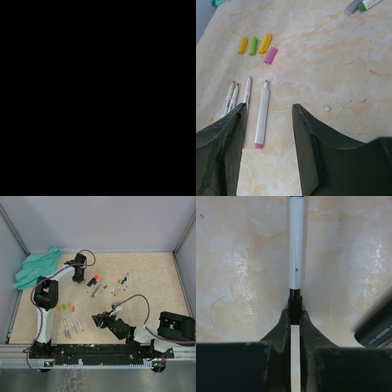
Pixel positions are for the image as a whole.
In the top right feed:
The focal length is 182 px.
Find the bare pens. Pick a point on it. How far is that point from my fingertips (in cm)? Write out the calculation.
Where the fingertips would meet: pixel (269, 111), depth ≈ 14.9 cm
Bare pens: pixel (261, 117), depth ≈ 27.6 cm
Ahead = object depth − fingertip depth = 27.6 − 14.9 = 12.7 cm
Right of the fingertips ≈ -1.6 cm
Down from the fingertips ≈ 2.6 cm
Straight-line distance = √(ahead² + right² + down²) = √(12.7² + (-1.6)² + 2.6²) = 13.1 cm
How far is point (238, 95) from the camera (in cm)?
34.7
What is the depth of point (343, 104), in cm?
21.5
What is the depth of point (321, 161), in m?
0.068
